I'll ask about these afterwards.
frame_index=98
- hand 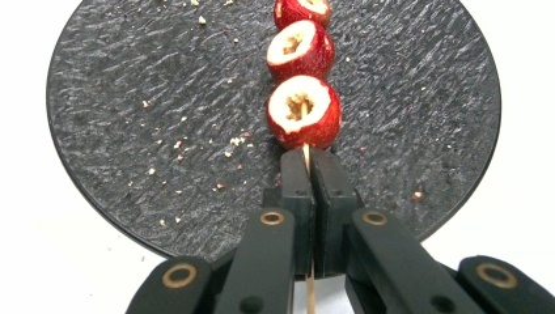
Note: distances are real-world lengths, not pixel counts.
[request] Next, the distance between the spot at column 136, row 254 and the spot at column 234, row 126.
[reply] ~7 cm
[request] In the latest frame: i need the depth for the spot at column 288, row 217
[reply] ~7 cm
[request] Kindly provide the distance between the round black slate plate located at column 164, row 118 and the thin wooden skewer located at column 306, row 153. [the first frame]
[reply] ~7 cm
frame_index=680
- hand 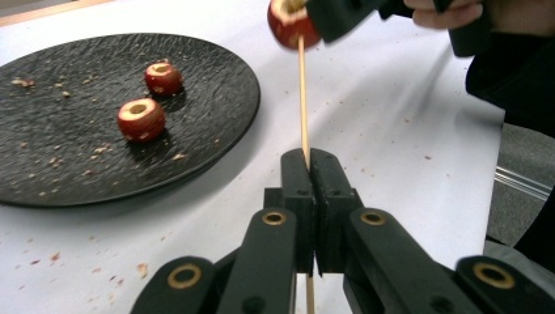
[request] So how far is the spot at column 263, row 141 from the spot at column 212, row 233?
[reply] ~8 cm
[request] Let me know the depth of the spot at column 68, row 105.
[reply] ~22 cm
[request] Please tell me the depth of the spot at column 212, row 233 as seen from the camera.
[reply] ~16 cm
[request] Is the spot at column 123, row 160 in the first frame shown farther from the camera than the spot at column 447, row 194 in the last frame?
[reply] no
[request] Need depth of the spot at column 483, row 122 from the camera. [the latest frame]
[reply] ~25 cm
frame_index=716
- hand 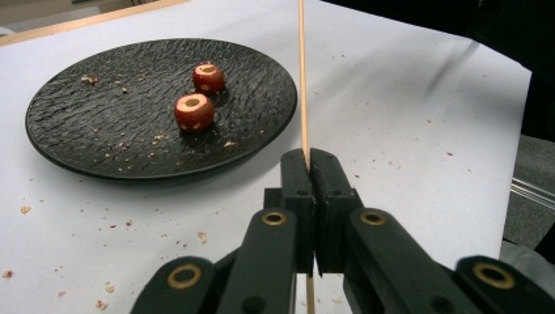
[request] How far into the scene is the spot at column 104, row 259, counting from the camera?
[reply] ~15 cm
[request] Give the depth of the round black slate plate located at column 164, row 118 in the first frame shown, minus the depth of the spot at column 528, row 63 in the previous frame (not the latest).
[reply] -8 cm
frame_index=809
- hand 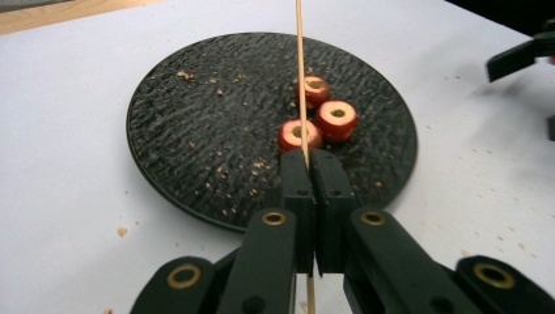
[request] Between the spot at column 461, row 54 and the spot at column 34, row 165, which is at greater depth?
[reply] the spot at column 461, row 54
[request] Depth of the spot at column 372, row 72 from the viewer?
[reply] ~25 cm
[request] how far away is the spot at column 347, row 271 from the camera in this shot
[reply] ~7 cm
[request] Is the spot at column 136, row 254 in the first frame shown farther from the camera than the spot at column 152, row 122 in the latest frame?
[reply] no
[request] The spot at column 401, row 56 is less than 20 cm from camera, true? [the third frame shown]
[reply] no
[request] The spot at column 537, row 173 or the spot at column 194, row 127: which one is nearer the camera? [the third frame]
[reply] the spot at column 194, row 127
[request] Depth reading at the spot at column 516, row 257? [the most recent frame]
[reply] ~18 cm
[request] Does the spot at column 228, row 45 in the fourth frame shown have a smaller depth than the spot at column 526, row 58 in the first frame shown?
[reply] no
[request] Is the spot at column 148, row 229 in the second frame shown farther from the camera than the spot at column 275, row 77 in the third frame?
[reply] no
